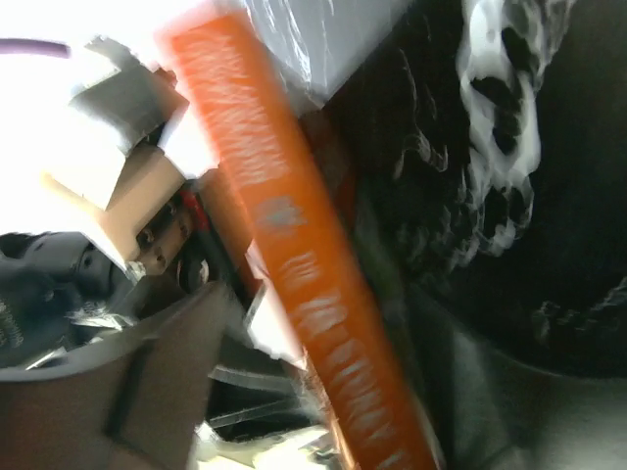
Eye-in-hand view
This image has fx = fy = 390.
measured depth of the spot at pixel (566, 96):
62 millimeters.
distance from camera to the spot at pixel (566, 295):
88 millimeters.
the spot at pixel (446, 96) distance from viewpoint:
97 millimeters.
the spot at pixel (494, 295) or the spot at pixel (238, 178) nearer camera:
The spot at pixel (238, 178).
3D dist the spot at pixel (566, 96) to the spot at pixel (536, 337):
75 millimeters.
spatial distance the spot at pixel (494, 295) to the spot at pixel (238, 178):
90 millimeters.
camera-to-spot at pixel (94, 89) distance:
124 millimeters.
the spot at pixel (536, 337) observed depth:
111 millimeters.
